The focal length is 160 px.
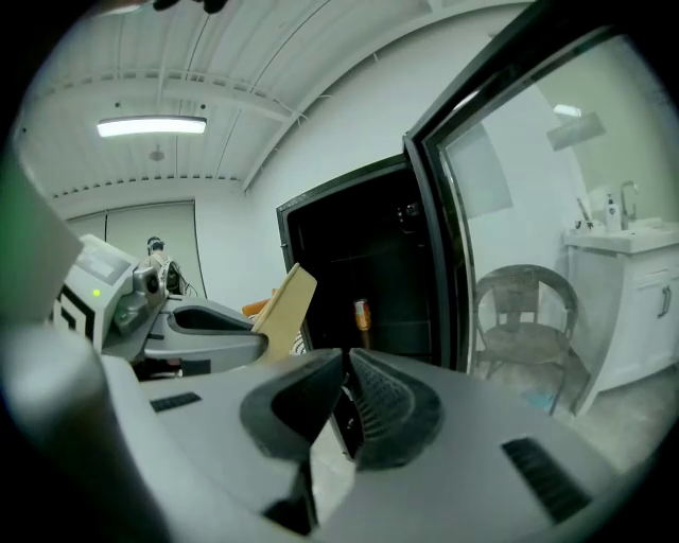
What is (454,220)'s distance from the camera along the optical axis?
184mm

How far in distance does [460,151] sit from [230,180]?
148.63 inches

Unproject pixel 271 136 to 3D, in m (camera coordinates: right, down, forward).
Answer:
(-1.078, -1.968, 1.793)

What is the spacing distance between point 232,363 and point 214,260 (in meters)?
3.17

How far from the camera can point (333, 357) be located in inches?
3.68

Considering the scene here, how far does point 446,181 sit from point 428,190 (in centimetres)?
2.8

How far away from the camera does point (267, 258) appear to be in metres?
2.46

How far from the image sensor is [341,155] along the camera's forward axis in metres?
1.22

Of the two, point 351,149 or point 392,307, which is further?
point 351,149

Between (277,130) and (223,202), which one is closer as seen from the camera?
(277,130)

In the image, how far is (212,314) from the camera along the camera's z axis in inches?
5.12

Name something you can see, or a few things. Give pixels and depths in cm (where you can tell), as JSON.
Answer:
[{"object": "wicker chair", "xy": [525, 309]}, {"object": "container", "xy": [283, 302], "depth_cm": 17.3}]

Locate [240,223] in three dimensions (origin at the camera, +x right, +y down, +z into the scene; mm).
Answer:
(-2012, -928, 2682)

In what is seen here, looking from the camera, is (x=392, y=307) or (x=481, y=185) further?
(x=392, y=307)

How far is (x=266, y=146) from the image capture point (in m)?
1.84

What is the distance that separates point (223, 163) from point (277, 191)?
4.374 feet

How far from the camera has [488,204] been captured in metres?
0.14

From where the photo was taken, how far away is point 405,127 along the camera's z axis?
827 millimetres
